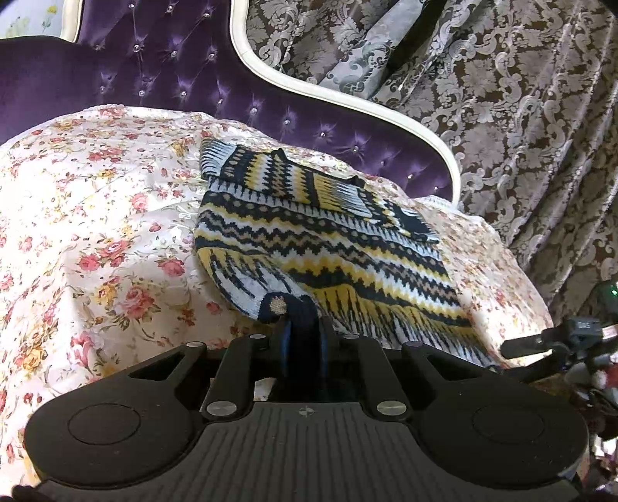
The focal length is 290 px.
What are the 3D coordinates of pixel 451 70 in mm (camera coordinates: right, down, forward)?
(404, -518, 593)

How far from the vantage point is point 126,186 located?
268 millimetres

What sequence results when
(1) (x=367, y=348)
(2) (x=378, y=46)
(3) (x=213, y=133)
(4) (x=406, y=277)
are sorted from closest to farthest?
(1) (x=367, y=348)
(4) (x=406, y=277)
(3) (x=213, y=133)
(2) (x=378, y=46)

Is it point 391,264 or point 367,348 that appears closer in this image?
point 367,348

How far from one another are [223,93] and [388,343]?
0.678m

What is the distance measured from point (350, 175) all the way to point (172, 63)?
0.528 m

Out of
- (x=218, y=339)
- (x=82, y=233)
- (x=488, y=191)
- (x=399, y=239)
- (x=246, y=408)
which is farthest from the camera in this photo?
(x=488, y=191)

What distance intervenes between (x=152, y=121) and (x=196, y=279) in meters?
0.441

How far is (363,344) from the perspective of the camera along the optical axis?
94 mm

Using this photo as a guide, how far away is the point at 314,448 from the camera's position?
4.9 cm

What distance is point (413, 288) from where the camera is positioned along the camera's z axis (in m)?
0.358

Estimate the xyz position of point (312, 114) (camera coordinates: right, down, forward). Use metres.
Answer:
(0.018, -0.369, 0.676)

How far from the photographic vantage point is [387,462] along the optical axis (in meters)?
0.043

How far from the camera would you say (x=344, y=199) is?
44.9cm

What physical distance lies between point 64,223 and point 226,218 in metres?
0.192

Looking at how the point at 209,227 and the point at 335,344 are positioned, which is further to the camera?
the point at 209,227

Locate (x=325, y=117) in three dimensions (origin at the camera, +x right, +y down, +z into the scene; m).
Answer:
(0.053, -0.364, 0.680)

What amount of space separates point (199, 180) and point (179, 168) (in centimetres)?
3.5

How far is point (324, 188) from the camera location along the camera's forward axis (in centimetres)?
46.1

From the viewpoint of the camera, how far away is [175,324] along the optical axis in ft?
0.603

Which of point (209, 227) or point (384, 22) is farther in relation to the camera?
point (384, 22)

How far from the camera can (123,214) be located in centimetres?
26.5

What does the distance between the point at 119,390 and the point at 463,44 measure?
910mm
